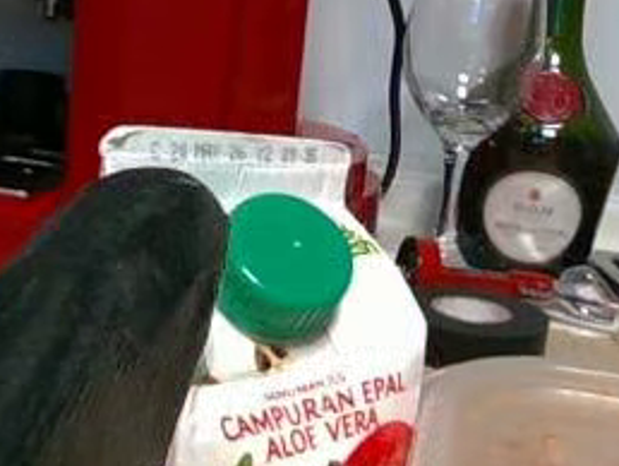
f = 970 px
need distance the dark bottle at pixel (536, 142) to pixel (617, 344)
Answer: About 0.134 m.
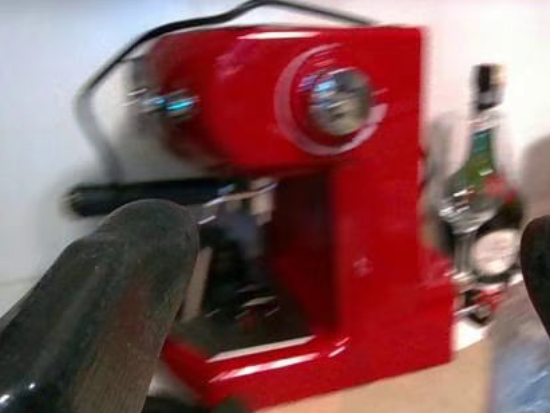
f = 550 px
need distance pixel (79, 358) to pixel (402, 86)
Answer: About 0.354 m.
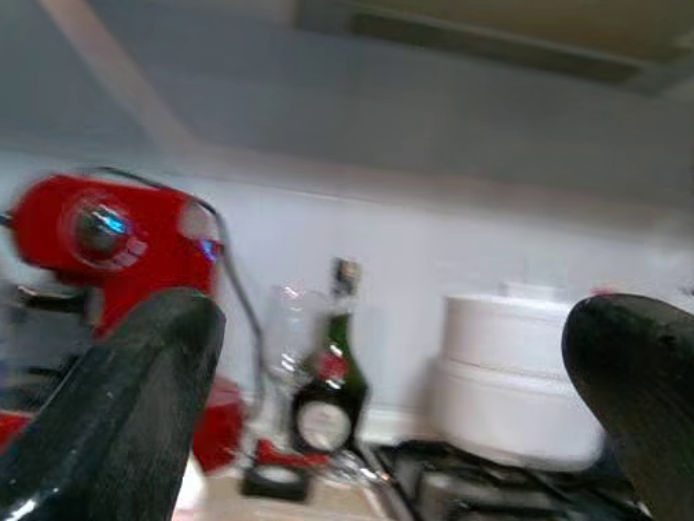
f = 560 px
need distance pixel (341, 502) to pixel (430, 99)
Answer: About 0.588 m.
